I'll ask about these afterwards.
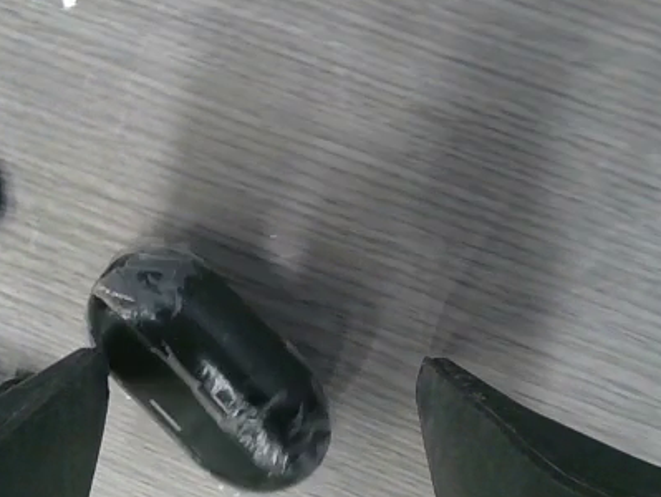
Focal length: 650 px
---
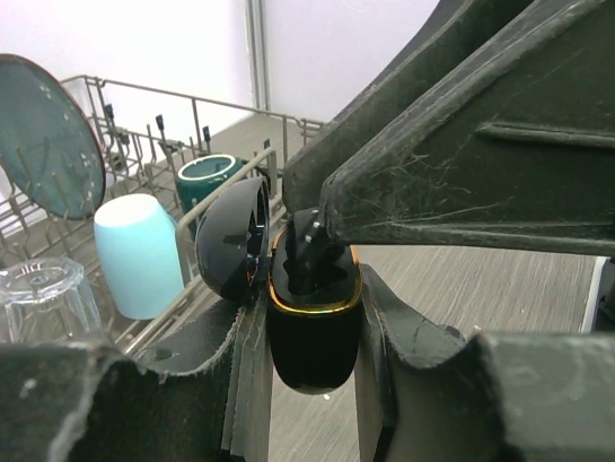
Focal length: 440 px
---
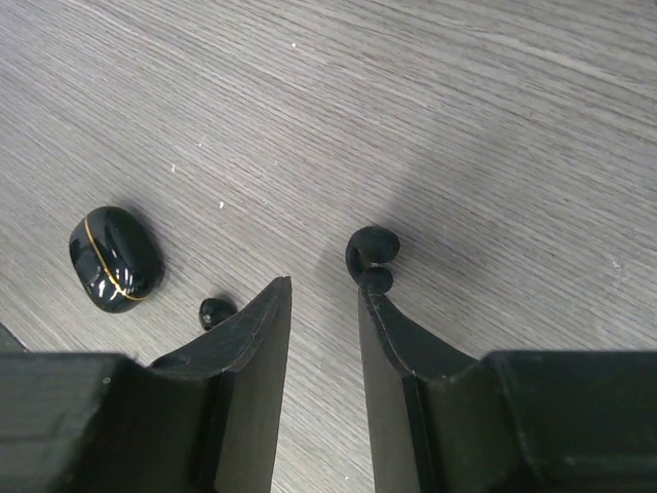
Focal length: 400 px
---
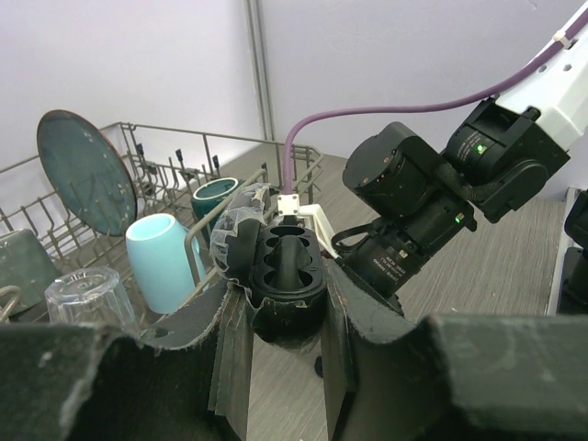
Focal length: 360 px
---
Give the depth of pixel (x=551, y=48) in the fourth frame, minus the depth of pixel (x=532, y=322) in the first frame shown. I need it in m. 0.12
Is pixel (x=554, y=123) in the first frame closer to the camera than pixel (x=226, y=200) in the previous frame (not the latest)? yep
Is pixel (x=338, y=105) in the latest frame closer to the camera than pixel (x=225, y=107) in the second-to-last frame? nope
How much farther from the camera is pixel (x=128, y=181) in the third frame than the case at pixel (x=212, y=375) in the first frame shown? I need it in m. 0.09
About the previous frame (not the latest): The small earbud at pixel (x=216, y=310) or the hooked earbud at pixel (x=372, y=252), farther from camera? small earbud
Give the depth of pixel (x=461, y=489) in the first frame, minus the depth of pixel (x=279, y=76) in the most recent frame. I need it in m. -0.80
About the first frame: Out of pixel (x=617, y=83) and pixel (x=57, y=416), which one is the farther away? pixel (x=617, y=83)
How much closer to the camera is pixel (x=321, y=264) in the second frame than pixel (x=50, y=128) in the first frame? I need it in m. 0.05
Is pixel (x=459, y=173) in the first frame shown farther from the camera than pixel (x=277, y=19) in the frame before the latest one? nope
